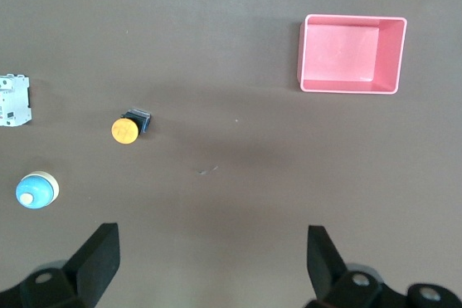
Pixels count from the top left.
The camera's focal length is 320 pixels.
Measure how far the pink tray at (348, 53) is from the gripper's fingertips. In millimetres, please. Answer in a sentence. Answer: It's 436 millimetres.
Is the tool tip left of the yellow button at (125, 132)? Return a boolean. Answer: false
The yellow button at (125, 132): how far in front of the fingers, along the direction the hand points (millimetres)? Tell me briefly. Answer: Roughly 304 millimetres ahead of the tips.
